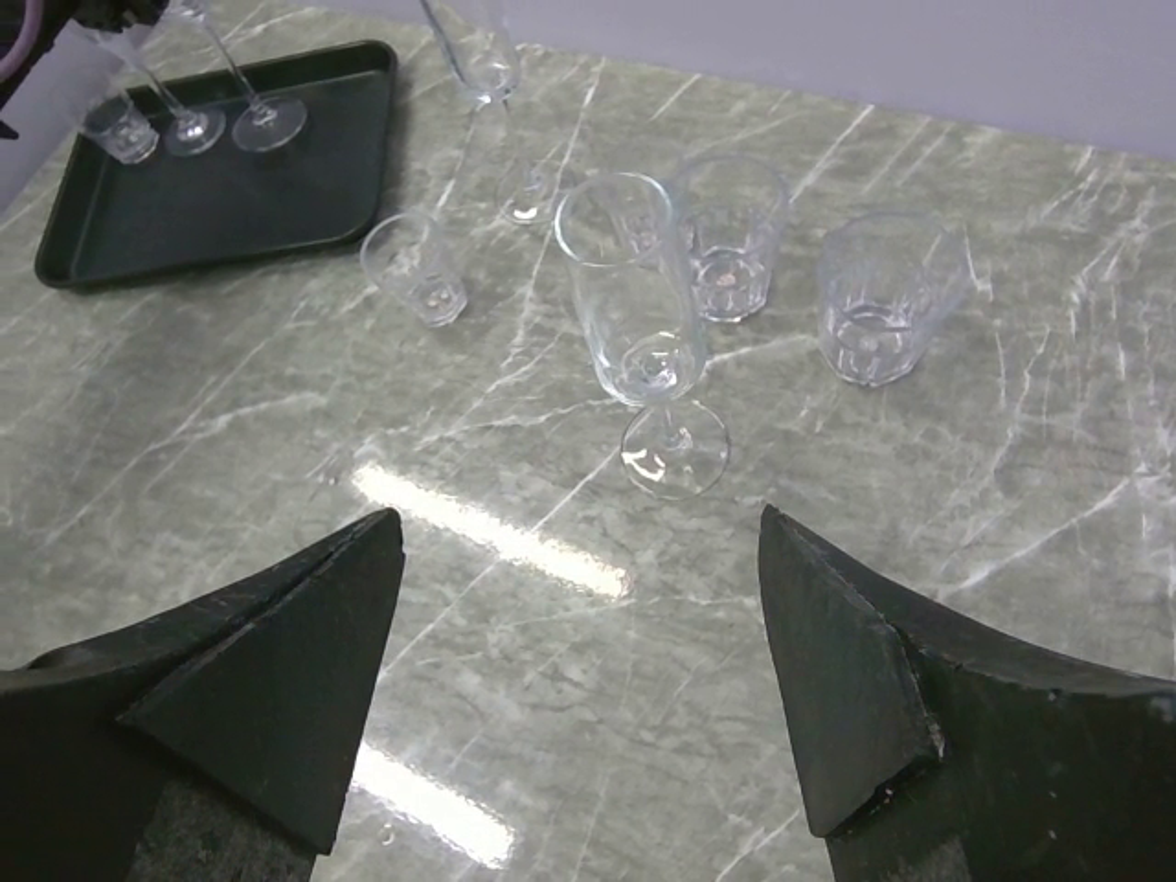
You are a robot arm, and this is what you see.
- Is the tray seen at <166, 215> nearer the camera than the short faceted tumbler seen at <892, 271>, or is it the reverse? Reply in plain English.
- Weighing the tray seen at <166, 215> against the short faceted tumbler seen at <892, 271> for camera distance, the nearer is the short faceted tumbler.
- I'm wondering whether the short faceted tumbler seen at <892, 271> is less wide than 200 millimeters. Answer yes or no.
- Yes
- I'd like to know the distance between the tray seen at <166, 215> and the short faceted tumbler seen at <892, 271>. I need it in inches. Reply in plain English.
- The straight-line distance between the tray seen at <166, 215> and the short faceted tumbler seen at <892, 271> is 25.8 inches.
